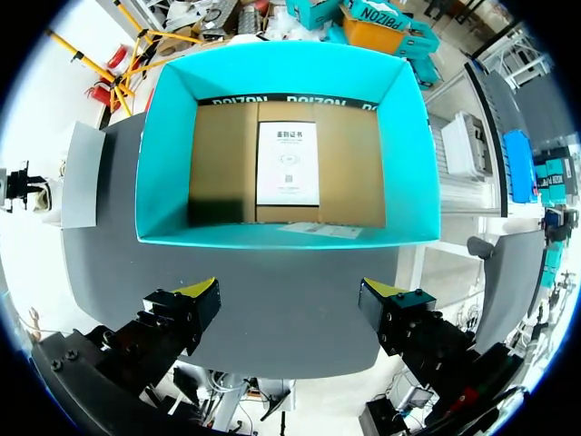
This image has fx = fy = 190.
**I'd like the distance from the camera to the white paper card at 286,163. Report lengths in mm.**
Somewhere near 344 millimetres.

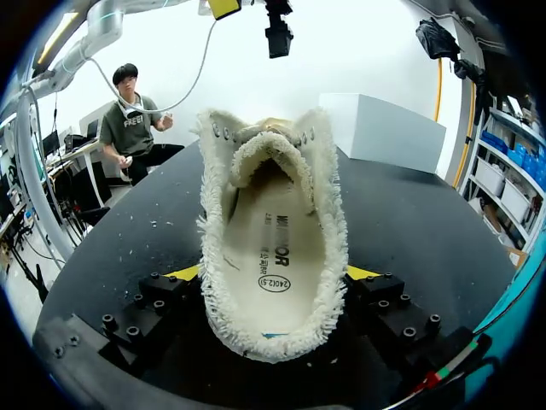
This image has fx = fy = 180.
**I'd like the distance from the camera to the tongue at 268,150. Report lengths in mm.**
Somewhere near 117 millimetres.

